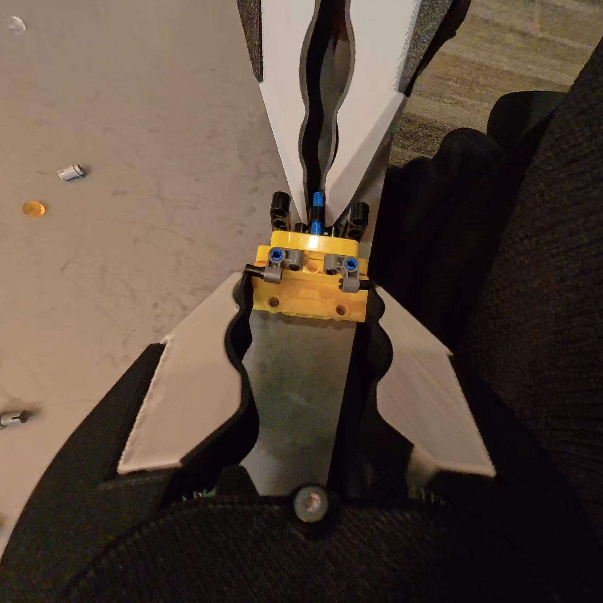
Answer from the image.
Question: Estimate how far from the lens the yellow brick assembly located at (309,292) is.
Options: 2 inches | 3 inches | 5 inches
Answer: 5 inches

Question: Estimate how far from the lens the orange round stud located at (34,209) is.
Options: 10 inches | 6 inches
Answer: 6 inches

Question: Estimate how far from the lens the bench located at (133,110) is.
Options: 7 inches | 2 inches | 3 inches | 14 inches
Answer: 7 inches

Question: Estimate how far from the lens the small grey cylinder located at (71,172) is.
Options: 4 inches | 6 inches
Answer: 6 inches

Question: Estimate how far from the lens the point at (57,435) is.
Options: 5 inches | 11 inches
Answer: 5 inches

Question: Estimate how far from the lens the point at (308,443) is.
Options: 5 inches | 10 inches | 19 inches
Answer: 5 inches

Question: Along the viewing direction, how far away is the point at (431,235)?
Options: 7 inches | 14 inches
Answer: 7 inches

